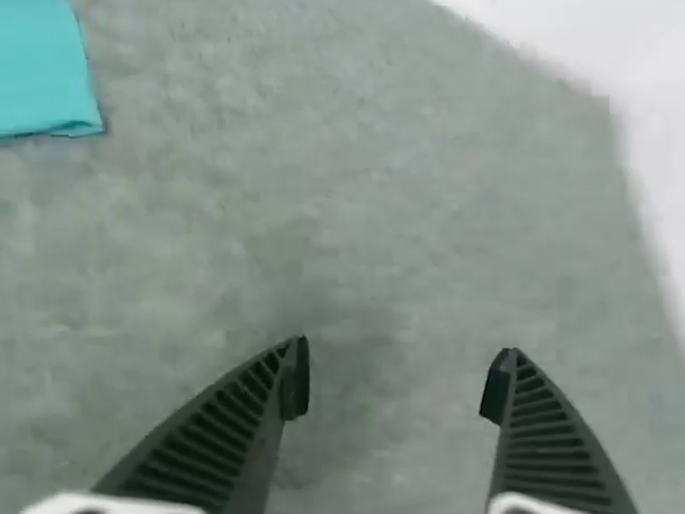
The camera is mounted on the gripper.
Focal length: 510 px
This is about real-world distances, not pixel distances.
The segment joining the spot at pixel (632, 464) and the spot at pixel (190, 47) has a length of 0.354m.
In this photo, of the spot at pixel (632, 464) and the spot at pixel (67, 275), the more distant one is the spot at pixel (632, 464).
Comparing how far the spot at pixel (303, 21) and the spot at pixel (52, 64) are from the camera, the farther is the spot at pixel (303, 21).
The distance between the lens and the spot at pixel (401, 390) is 0.253m.
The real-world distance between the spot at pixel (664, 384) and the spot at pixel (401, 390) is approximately 0.222m.
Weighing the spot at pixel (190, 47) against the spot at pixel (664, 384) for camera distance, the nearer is the spot at pixel (190, 47).
